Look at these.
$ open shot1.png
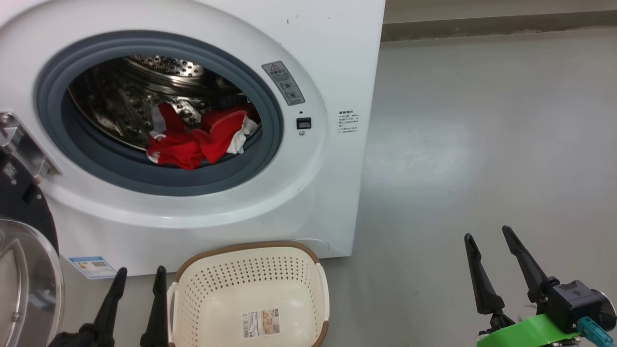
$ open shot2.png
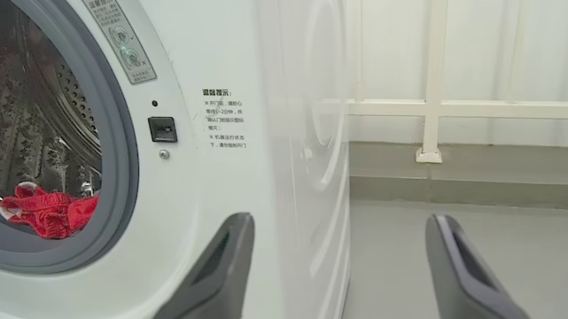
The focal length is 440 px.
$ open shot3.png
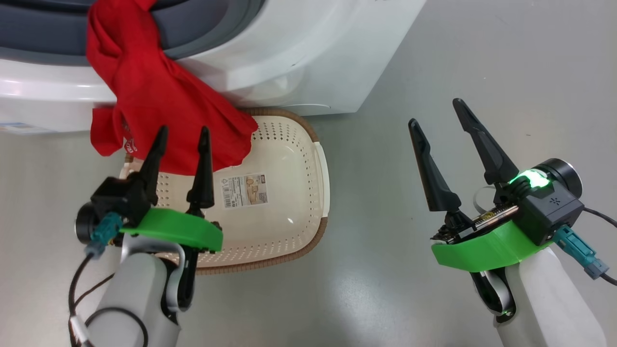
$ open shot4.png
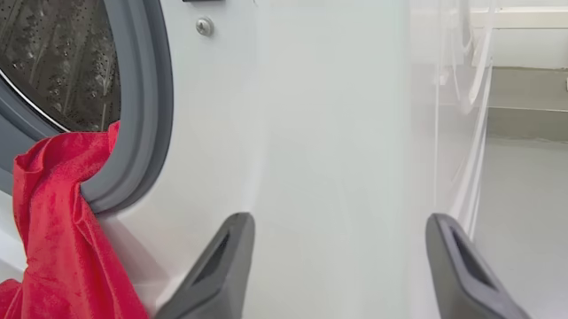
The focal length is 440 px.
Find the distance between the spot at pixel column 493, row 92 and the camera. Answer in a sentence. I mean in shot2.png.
The spot at pixel column 493, row 92 lies at roughly 120.2 cm from the camera.
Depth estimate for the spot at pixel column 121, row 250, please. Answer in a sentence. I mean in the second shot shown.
Looking through the camera, the spot at pixel column 121, row 250 is about 43.5 cm away.
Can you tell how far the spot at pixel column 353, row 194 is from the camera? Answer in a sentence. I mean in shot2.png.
The distance from the camera to the spot at pixel column 353, row 194 comes out to 118.7 cm.
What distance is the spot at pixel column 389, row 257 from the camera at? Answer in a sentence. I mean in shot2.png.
The camera is separated from the spot at pixel column 389, row 257 by 92.7 cm.
